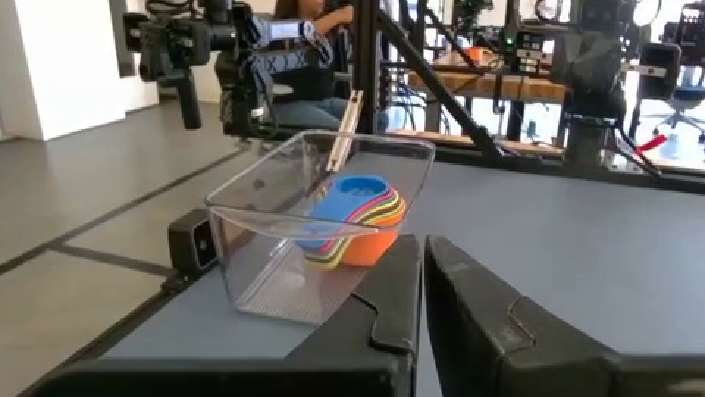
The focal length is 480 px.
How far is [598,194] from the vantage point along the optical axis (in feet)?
2.150

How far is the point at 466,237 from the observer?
545 mm

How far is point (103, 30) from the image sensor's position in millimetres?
4022

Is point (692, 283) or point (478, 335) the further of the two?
point (692, 283)

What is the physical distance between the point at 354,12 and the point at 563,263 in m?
0.530

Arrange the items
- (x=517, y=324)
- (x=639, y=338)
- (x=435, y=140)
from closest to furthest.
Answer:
(x=517, y=324)
(x=639, y=338)
(x=435, y=140)

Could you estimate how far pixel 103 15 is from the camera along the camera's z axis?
3994 mm

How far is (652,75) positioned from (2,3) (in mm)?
4189

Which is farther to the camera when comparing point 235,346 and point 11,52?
point 11,52

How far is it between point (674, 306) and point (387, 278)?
445 millimetres

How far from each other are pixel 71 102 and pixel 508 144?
4.039 meters

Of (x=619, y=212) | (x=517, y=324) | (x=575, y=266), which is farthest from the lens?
(x=619, y=212)

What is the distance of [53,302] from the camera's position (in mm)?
2054

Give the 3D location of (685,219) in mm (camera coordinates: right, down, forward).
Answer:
(424, 27, 579)

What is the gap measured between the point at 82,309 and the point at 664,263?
82.85 inches

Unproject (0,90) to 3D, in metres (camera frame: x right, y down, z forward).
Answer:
(-2.625, -0.813, 3.736)

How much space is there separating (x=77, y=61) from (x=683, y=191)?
430.8cm

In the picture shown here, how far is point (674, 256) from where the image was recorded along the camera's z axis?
499 mm

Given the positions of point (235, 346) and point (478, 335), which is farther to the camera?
point (235, 346)

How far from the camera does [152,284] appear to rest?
216.3 cm

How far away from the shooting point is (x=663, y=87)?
62.7 centimetres

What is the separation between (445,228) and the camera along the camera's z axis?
1.865ft

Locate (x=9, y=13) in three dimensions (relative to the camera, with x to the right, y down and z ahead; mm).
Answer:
(-2390, -1292, 3467)
